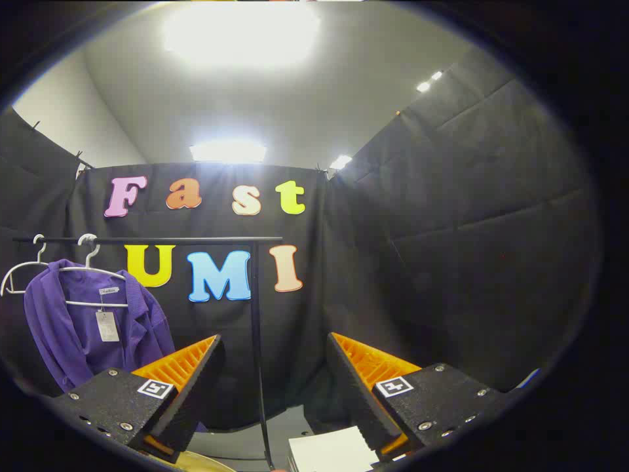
### How far from the camera would you say pixel (139, 108) is? Reply in plain English.
Measured from the camera, pixel (139, 108) is 1.39 m away.

### quick q: pixel (166, 188) farther from cam than pixel (187, 140)? Answer yes or no.
No.

### Quick one: pixel (323, 280) nearer the lens than pixel (246, 310)? Answer yes or no.
No.

### How far away does pixel (353, 187) sit from the point where this was shot? Reply in plain English.
As far as I can tell, pixel (353, 187) is 1.21 m from the camera.

